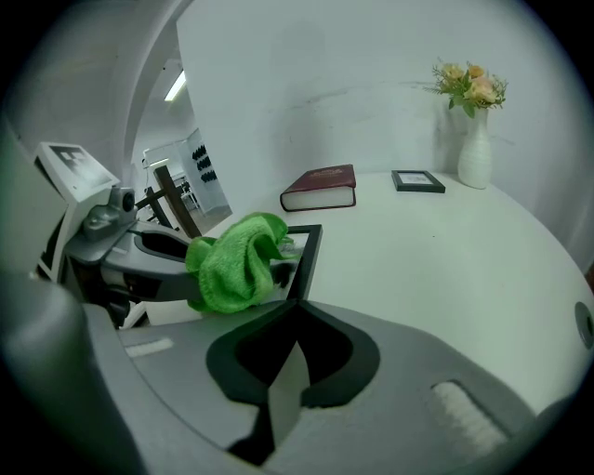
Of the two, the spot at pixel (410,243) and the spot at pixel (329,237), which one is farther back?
the spot at pixel (329,237)

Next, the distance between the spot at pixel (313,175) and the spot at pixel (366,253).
281 mm

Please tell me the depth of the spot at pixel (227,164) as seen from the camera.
639 mm

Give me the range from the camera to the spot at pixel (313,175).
363 mm

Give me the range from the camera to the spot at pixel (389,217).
203 mm

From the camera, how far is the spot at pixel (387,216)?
205 mm

